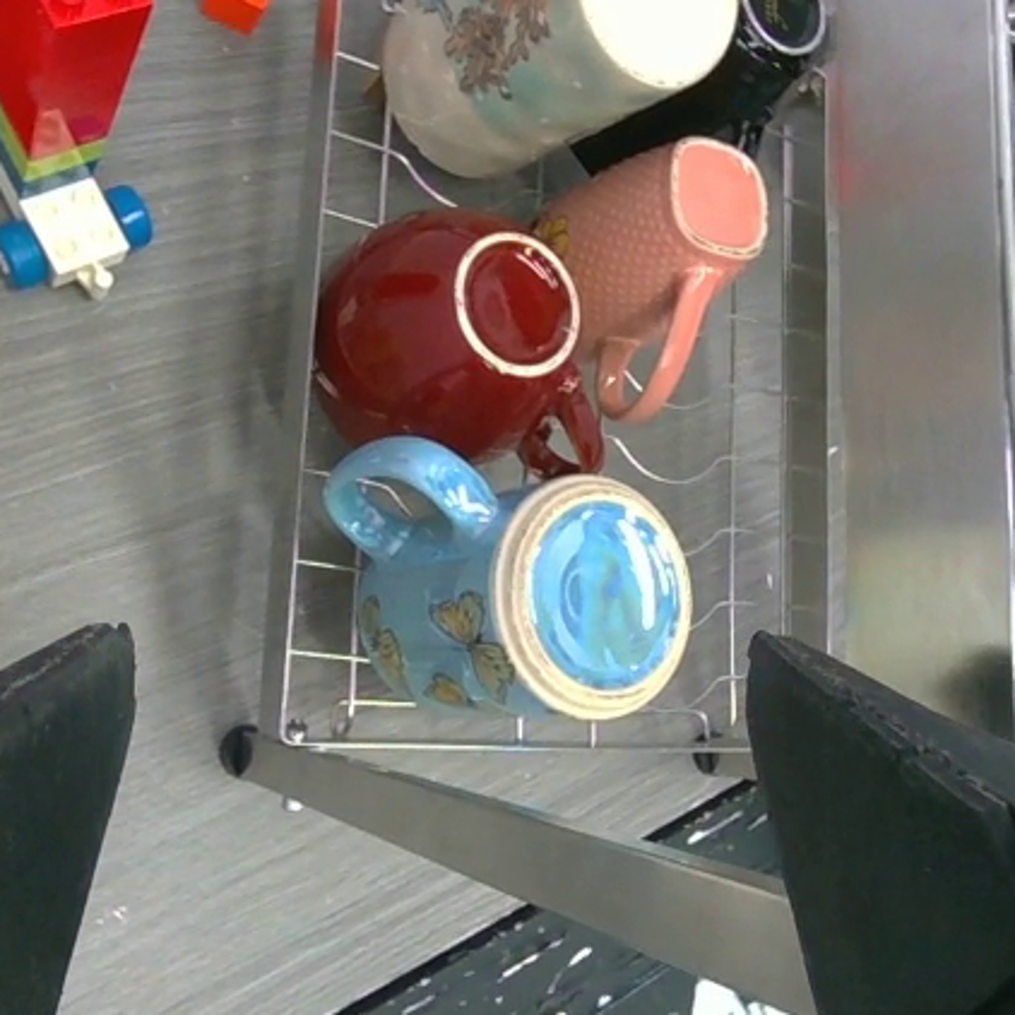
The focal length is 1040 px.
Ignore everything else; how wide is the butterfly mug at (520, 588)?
7.9 centimeters.
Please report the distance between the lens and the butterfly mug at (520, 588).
34.1 centimeters.
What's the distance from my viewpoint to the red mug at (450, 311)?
38.1 centimeters.
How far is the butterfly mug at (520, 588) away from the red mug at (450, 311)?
10.9 centimeters.
